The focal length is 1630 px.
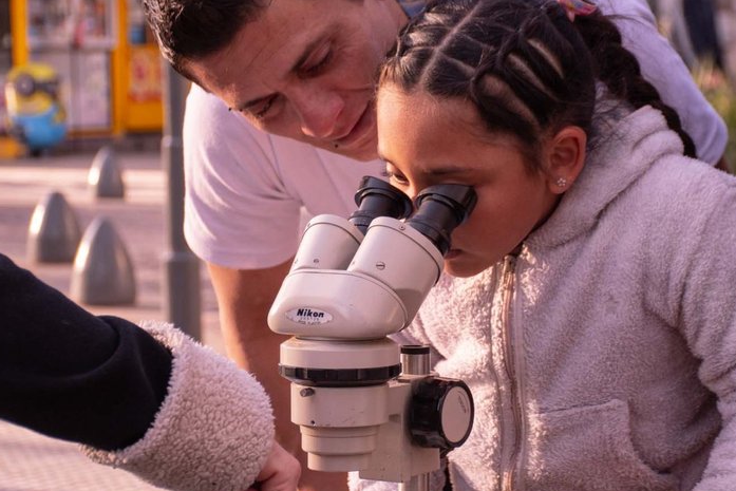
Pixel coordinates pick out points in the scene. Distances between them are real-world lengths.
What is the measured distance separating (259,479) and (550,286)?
58 centimetres

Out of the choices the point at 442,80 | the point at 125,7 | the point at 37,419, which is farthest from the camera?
the point at 125,7

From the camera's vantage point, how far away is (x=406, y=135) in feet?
7.82

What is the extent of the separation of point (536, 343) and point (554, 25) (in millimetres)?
492

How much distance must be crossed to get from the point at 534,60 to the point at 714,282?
42 cm

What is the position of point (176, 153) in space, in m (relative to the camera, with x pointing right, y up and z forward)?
(-0.87, 0.42, 7.45)

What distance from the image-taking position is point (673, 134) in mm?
2555

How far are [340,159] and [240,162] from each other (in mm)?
215

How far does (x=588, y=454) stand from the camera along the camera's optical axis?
8.07ft

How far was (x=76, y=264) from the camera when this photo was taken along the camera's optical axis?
9.98m

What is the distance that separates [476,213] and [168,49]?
70 cm

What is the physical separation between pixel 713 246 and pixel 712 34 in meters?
13.6

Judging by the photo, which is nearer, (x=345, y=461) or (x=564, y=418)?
(x=345, y=461)

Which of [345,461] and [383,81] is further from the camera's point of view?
[383,81]

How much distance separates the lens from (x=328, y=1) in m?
2.74

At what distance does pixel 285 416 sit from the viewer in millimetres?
3260

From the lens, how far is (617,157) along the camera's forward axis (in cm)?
251

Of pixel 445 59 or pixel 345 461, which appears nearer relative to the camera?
pixel 345 461

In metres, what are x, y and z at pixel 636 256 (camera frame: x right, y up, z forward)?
(0.40, -0.02, 2.43)

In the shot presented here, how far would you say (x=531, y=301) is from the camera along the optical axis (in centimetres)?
248

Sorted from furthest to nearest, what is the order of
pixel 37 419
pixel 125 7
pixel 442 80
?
pixel 125 7, pixel 442 80, pixel 37 419

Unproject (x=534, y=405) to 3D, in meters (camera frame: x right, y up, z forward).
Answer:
(0.25, -0.24, 2.47)

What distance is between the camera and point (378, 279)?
6.44 ft
